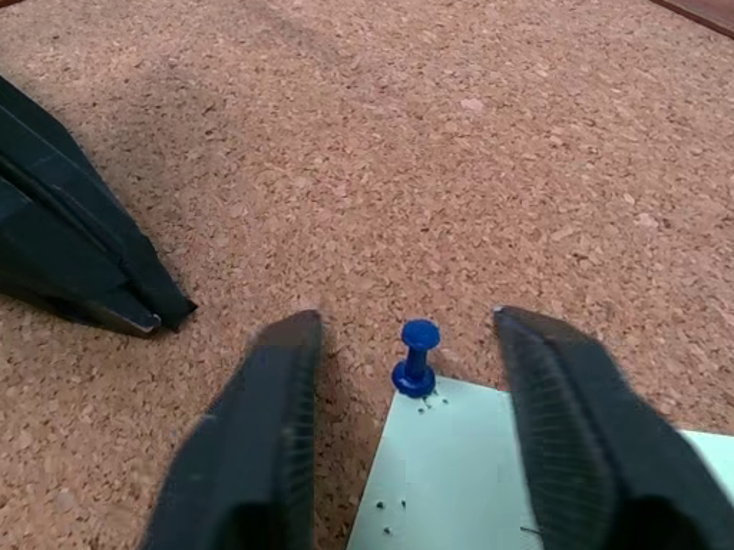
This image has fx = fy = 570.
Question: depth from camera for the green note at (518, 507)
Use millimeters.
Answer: Roughly 87 mm.

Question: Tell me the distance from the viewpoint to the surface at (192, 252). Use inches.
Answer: About 4.7 in.

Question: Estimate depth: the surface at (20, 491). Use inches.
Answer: Maybe 3.6 in.

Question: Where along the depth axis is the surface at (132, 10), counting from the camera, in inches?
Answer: Approximately 7.3 in.

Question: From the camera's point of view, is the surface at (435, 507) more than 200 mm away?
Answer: No.

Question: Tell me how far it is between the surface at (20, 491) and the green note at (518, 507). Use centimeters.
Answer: Around 8.0 cm, point to point.

